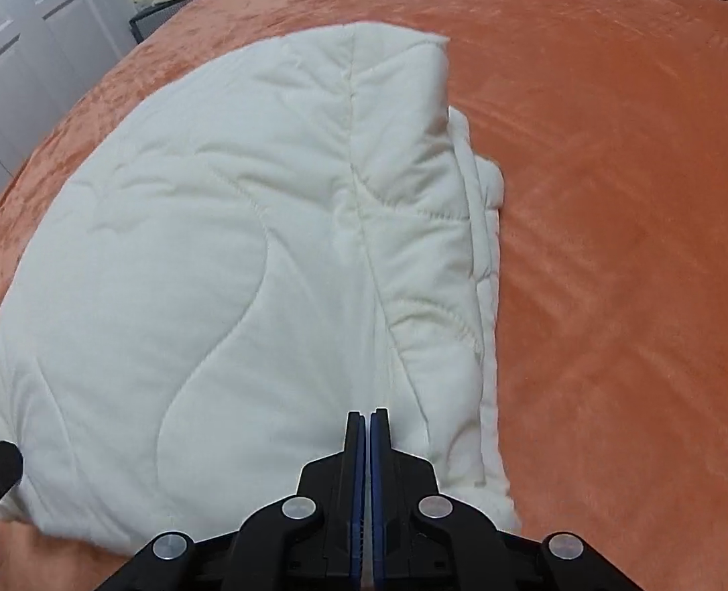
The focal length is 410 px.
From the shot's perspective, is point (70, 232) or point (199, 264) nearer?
point (199, 264)

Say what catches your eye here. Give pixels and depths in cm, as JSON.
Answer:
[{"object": "blanket", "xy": [210, 275], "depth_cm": 13.4}]

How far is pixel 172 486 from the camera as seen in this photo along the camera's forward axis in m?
0.105

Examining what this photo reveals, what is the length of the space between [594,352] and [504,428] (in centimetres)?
5.8

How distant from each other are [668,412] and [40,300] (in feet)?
0.951

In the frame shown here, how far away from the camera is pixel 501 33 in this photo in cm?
38.4

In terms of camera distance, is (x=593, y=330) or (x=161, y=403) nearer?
(x=161, y=403)

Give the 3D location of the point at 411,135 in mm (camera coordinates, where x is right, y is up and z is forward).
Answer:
(19, 63, 155)

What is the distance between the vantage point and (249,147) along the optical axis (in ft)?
0.527

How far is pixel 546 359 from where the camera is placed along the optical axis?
177 mm

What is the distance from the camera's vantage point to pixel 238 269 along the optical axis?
5.37 inches

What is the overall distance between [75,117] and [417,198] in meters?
0.691

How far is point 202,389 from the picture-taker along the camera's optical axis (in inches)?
4.62

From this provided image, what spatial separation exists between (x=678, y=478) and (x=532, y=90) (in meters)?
0.307

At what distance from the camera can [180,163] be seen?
0.535ft

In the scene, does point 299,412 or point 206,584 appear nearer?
point 206,584

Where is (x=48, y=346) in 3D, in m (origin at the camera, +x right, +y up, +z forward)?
(-0.126, -0.018, 0.131)

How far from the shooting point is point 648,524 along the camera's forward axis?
0.124m
